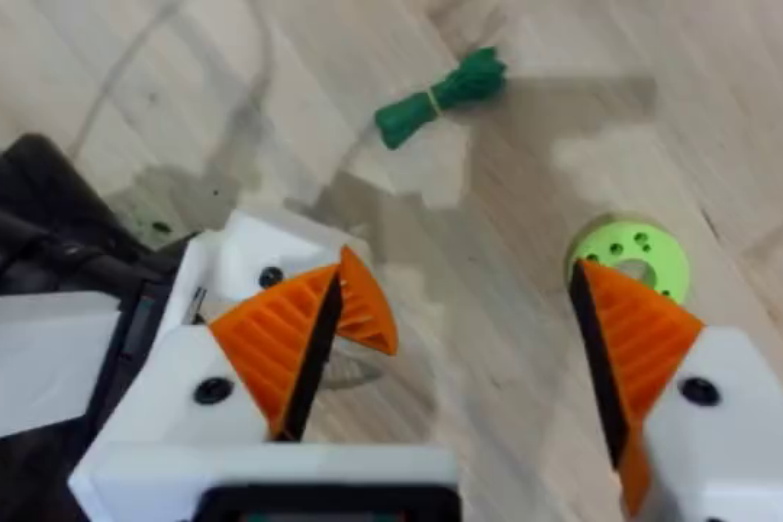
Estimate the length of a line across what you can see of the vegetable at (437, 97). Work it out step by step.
Actual span ≈ 9.7 cm
Opposite edges: (378, 128), (504, 64)
Span in pixels = √((504 - 378)² + (128 - 64)²) = 141 px
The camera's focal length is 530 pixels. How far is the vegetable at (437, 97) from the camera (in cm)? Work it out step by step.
Depth = focal length · actual span / span in pixels = 530 · 9.7 / 141 = 36.5 cm
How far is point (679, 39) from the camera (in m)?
0.37
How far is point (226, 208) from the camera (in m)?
0.42
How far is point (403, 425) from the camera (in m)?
0.46
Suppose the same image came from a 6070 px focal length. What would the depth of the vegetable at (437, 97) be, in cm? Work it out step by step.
Depth = focal length · actual span / span in pixels = 6070 · 9.7 / 141 = 417.6 cm
